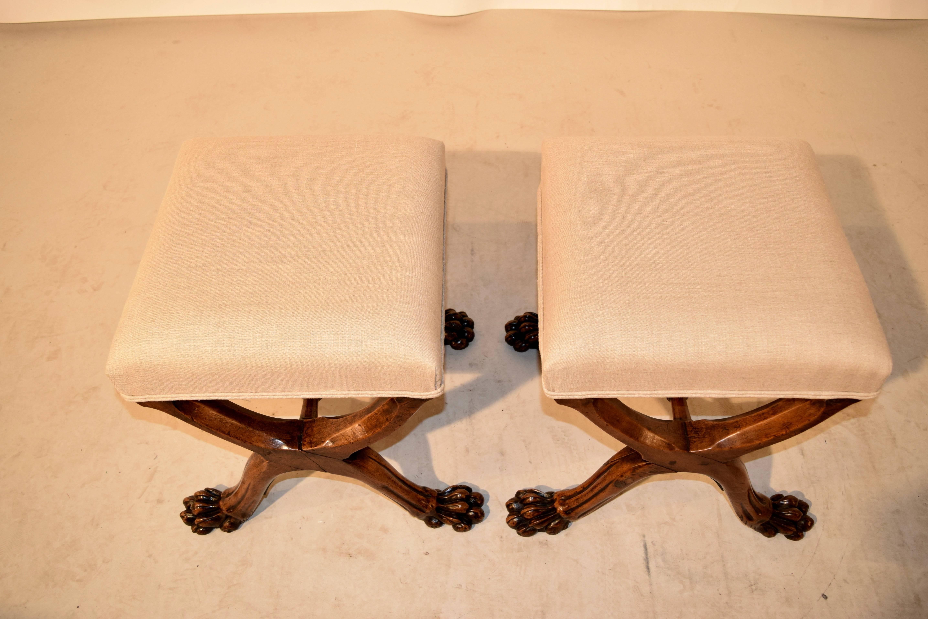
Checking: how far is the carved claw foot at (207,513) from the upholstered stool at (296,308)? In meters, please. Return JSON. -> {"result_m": 0.55}
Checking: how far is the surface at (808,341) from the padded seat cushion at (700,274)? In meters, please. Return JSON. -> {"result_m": 0.16}
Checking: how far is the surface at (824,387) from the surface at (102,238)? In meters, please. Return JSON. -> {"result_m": 1.57}
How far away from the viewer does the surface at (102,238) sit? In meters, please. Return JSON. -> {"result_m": 2.04}
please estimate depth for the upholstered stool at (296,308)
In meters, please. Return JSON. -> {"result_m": 1.21}
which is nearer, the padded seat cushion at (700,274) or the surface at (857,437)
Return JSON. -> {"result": "padded seat cushion at (700,274)"}
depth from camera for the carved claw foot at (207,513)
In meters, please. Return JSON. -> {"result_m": 1.56}
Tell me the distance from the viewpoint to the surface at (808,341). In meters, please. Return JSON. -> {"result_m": 1.18}
